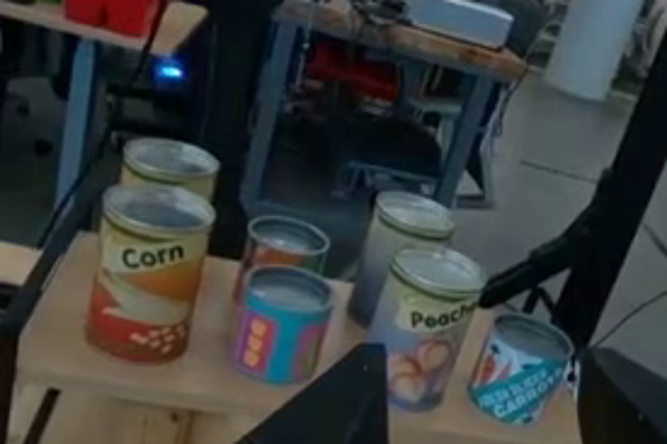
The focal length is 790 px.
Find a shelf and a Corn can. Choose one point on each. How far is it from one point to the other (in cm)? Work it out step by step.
Shelf: at (170, 377), depth: about 50.5 cm
Corn can: at (151, 272), depth: about 47.9 cm
Offset in the image plane: about 6.8 cm
Depth offset = 50.5 - 47.9 = 2.6 cm
Straight-line distance = sqrt(offset in the image plane^2 + depth offset^2) = sqrt(6.8^2 + 2.6^2) = 7.3 cm
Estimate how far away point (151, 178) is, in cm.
54.0
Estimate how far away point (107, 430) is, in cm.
65.7
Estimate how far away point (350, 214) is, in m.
2.768
